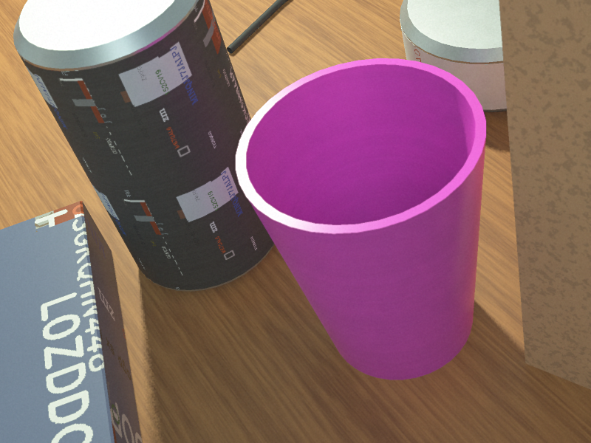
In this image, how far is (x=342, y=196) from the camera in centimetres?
31.7

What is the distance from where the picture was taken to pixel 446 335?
0.971ft

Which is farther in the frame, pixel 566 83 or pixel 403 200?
pixel 403 200

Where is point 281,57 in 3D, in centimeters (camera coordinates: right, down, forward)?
(-0.7, -8.5, 45.6)

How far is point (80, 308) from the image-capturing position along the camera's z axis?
322 mm

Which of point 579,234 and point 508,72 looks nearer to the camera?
point 508,72

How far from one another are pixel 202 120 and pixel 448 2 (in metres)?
0.150

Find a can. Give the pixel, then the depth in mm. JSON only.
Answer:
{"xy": [151, 128], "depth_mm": 294}

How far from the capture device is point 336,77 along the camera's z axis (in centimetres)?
28.9

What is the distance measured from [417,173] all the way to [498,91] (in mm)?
91

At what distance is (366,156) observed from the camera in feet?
1.014

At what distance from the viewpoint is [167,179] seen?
310mm

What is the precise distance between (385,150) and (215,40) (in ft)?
0.227

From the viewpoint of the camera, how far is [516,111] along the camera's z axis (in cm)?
22.0

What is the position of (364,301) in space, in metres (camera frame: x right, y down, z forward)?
(0.021, 0.024, 0.268)

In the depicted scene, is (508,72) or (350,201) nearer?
(508,72)

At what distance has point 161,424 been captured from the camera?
0.321 metres

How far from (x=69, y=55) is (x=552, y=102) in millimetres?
148
